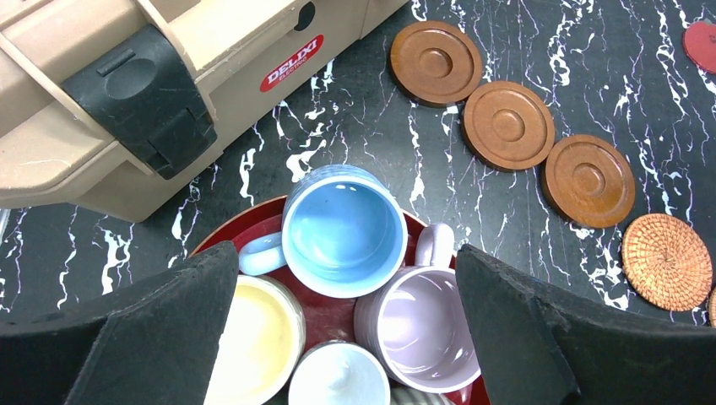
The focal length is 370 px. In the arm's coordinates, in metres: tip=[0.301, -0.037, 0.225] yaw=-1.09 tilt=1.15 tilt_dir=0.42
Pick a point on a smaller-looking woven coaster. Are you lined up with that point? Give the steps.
Smaller-looking woven coaster: pixel (664, 253)
Where the gripper would land, going straight down: (323, 275)
Gap right in the image ≈ 0.382 m
Gap up in the image ≈ 0.033 m
Image right, in the arm's axes = (cos(yaw), sin(yaw)) = (cos(-1.09), sin(-1.09)) = (0.462, -0.887)
Image up, in the arm's axes = (-sin(yaw), cos(yaw)) = (0.887, 0.462)
Move = gap right * image right + gap up * image up = 0.382 * (0.462, -0.887) + 0.033 * (0.887, 0.462) = (0.206, -0.324) m
Target = tip + move = (0.301, -0.037) + (0.206, -0.324) = (0.507, -0.361) m
Distance to move = sqrt(0.206^2 + (-0.324)^2) = 0.384 m
Lined up (within 0.02 m)? 0.384 >= 0.02, so no
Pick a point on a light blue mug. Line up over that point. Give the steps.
Light blue mug: pixel (339, 244)
Where the gripper would land, going straight down: (323, 275)
Gap right in the image ≈ 0.017 m
Gap up in the image ≈ 0.032 m
Image right, in the arm's axes = (cos(yaw), sin(yaw)) = (cos(-1.09), sin(-1.09)) = (0.462, -0.887)
Image up, in the arm's axes = (-sin(yaw), cos(yaw)) = (0.887, 0.462)
Move = gap right * image right + gap up * image up = 0.017 * (0.462, -0.887) + 0.032 * (0.887, 0.462) = (0.036, 0.000) m
Target = tip + move = (0.301, -0.037) + (0.036, 0.000) = (0.337, -0.037) m
Distance to move = sqrt(0.036^2 + 0.000^2) = 0.036 m
Lined up to begin with (within 0.02 m)? 0.036 >= 0.02, so no
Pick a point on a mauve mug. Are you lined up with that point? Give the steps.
Mauve mug: pixel (409, 320)
Where the gripper would land, going straight down: (323, 275)
Gap right in the image ≈ 0.083 m
Gap up in the image ≈ -0.034 m
Image right, in the arm's axes = (cos(yaw), sin(yaw)) = (cos(-1.09), sin(-1.09)) = (0.462, -0.887)
Image up, in the arm's axes = (-sin(yaw), cos(yaw)) = (0.887, 0.462)
Move = gap right * image right + gap up * image up = 0.083 * (0.462, -0.887) + (-0.034) * (0.887, 0.462) = (0.008, -0.089) m
Target = tip + move = (0.301, -0.037) + (0.008, -0.089) = (0.309, -0.126) m
Distance to move = sqrt(0.008^2 + (-0.089)^2) = 0.089 m
Lined up (within 0.02 m)? 0.089 >= 0.02, so no
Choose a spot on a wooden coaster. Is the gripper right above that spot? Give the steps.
Wooden coaster: pixel (508, 124)
Where the gripper would land, going straight down: (323, 275)
Gap right in the image ≈ 0.212 m
Gap up in the image ≈ 0.177 m
Image right, in the arm's axes = (cos(yaw), sin(yaw)) = (cos(-1.09), sin(-1.09)) = (0.462, -0.887)
Image up, in the arm's axes = (-sin(yaw), cos(yaw)) = (0.887, 0.462)
Move = gap right * image right + gap up * image up = 0.212 * (0.462, -0.887) + 0.177 * (0.887, 0.462) = (0.255, -0.106) m
Target = tip + move = (0.301, -0.037) + (0.255, -0.106) = (0.556, -0.143) m
Distance to move = sqrt(0.255^2 + (-0.106)^2) = 0.276 m
Lined up (within 0.02 m)? 0.276 >= 0.02, so no
